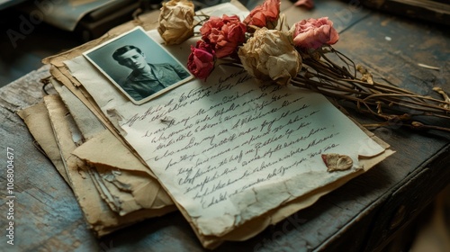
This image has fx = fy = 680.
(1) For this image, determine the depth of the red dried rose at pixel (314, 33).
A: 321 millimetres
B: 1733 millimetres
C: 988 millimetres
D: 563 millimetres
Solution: D: 563 millimetres
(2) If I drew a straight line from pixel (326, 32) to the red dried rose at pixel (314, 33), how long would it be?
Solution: 10 millimetres
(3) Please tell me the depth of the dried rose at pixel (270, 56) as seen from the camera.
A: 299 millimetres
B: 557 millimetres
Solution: B: 557 millimetres
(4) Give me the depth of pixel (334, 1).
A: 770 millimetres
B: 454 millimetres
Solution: A: 770 millimetres
